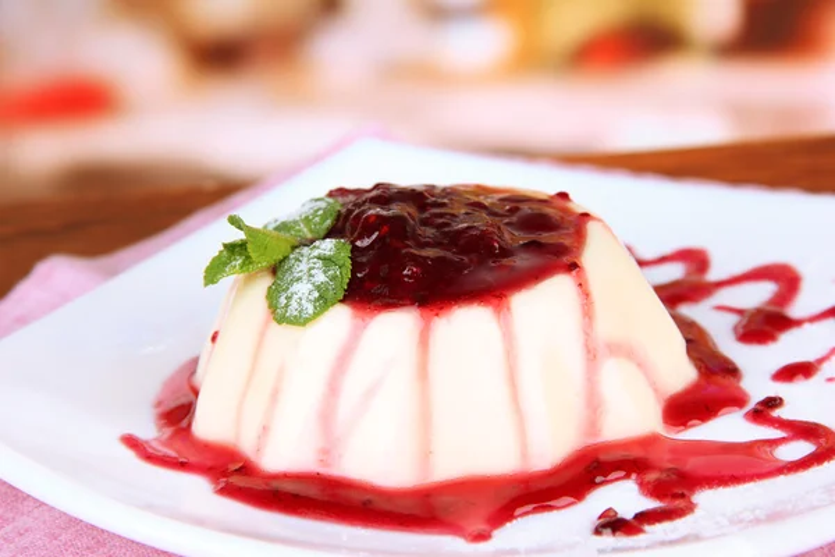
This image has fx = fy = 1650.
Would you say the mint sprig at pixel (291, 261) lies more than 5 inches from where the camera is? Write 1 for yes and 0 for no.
1
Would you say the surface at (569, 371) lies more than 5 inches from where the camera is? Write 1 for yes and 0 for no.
1
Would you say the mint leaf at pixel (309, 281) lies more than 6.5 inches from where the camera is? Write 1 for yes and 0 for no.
1
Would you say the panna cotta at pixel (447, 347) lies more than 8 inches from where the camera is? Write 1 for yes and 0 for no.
1
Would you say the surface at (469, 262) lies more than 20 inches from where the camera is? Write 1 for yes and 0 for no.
0
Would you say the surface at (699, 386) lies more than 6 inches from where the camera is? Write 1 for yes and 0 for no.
1
